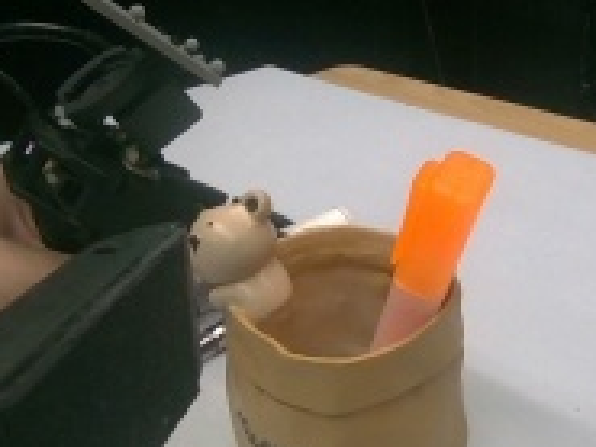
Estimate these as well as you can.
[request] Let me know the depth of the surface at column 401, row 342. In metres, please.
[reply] 0.192
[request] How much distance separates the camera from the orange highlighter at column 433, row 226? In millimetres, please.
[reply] 185
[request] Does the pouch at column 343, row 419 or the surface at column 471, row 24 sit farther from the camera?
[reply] surface at column 471, row 24
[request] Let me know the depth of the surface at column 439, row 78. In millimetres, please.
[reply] 1579
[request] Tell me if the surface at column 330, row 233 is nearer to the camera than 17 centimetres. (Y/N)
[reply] N
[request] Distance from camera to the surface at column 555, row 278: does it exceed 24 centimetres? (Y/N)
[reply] Y
